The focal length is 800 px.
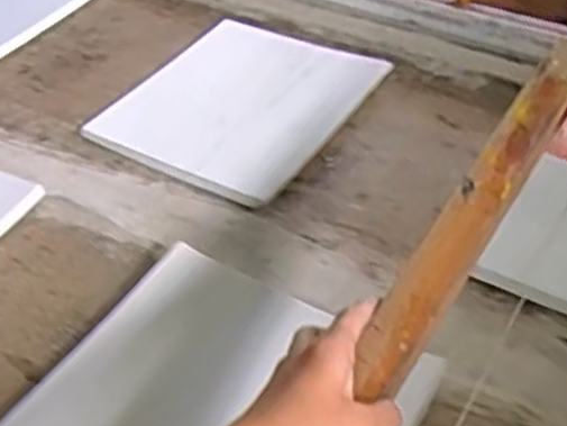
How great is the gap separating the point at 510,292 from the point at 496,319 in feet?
0.08

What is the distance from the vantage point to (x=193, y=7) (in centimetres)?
103.8

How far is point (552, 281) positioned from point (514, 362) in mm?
76

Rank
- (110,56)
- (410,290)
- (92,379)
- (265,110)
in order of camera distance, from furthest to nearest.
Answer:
(110,56) > (265,110) > (92,379) > (410,290)

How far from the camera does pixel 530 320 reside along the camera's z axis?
0.67m

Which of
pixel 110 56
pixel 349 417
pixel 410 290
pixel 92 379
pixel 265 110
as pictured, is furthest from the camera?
pixel 110 56

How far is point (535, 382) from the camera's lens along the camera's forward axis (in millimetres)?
617

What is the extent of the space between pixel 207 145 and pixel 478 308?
0.29 meters

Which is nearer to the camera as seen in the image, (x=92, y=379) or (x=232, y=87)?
(x=92, y=379)

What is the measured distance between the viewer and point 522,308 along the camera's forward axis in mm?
676

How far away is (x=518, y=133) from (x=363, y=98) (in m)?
0.35

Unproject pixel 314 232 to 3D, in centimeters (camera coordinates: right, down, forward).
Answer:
(2.5, 1.8, 72.2)

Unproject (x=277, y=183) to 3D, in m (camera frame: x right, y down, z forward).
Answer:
(-0.008, -0.026, 0.769)

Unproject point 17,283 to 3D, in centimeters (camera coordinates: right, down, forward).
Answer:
(-22.2, 5.8, 64.2)

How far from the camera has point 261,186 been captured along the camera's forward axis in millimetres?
763

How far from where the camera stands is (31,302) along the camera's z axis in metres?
0.62

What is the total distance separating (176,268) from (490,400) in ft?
0.82

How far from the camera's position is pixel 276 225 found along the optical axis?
721 mm

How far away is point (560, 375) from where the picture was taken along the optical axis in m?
0.63

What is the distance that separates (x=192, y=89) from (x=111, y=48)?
15.3cm

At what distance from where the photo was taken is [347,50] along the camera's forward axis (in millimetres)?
975

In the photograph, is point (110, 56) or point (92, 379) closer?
point (92, 379)

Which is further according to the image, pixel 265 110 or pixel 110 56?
pixel 110 56
